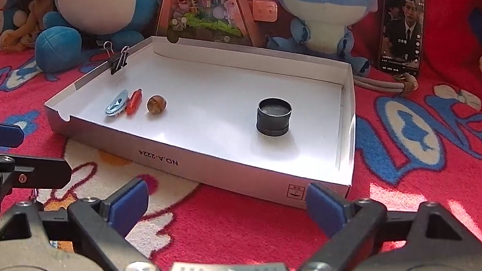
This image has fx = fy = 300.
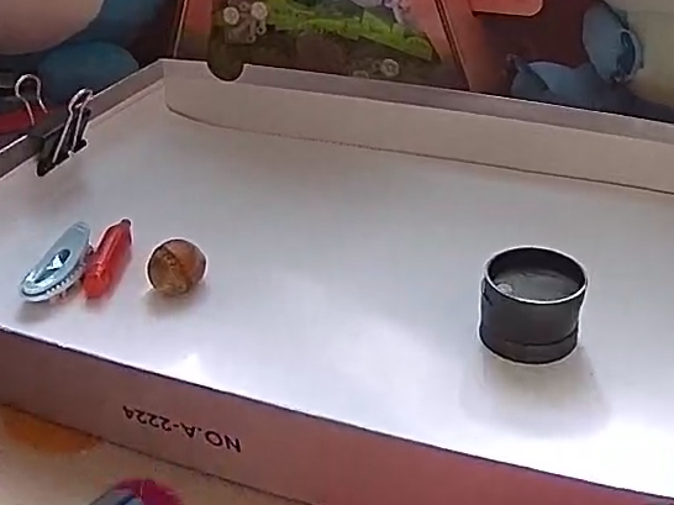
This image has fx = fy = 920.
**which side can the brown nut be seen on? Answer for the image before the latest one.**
left

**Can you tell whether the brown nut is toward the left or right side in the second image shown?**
left

